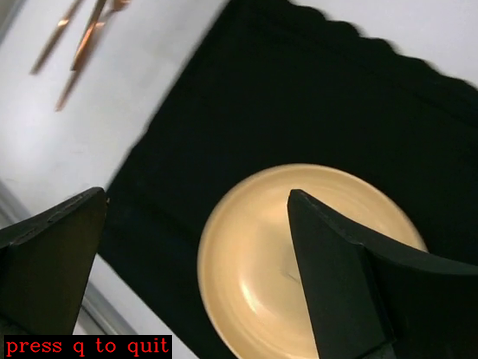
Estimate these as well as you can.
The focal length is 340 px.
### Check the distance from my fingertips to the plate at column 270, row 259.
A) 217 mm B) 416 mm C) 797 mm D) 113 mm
A) 217 mm

